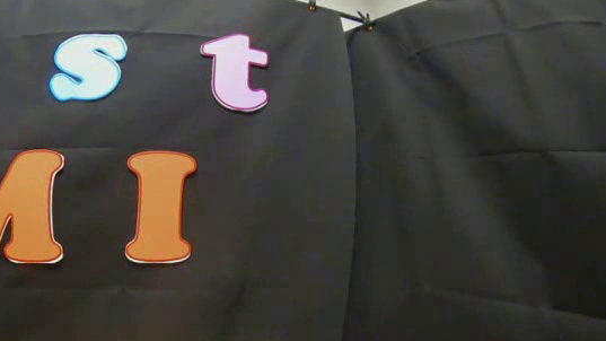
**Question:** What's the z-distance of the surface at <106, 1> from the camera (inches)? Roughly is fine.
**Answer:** 31 in

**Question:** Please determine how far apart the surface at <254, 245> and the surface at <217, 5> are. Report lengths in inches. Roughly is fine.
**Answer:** 31 in

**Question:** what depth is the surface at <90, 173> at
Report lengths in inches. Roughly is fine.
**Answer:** 28 in

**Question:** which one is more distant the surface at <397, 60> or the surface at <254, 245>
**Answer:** the surface at <397, 60>

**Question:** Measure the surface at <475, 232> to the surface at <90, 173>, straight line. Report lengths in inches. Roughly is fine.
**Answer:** 34 in

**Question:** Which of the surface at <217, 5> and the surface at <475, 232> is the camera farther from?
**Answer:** the surface at <217, 5>

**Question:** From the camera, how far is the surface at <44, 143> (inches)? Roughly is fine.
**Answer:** 26 in

